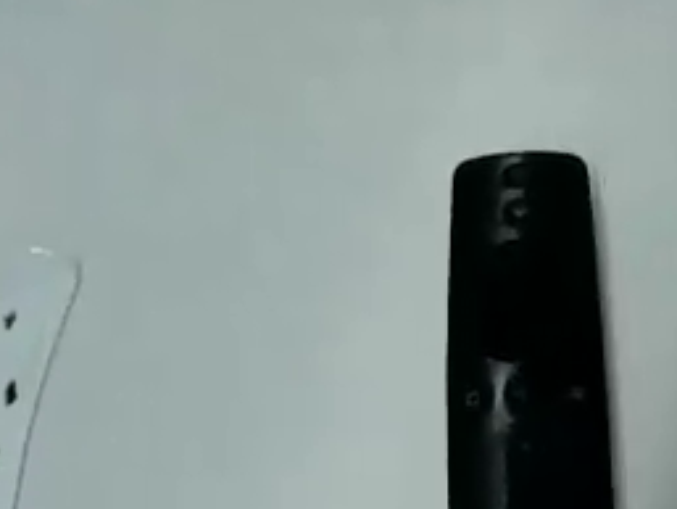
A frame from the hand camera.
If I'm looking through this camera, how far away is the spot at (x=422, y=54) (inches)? 7.7 inches or so.
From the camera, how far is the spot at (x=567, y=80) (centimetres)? Approximately 16.7 centimetres.
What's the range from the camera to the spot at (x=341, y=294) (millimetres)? About 162 millimetres from the camera.
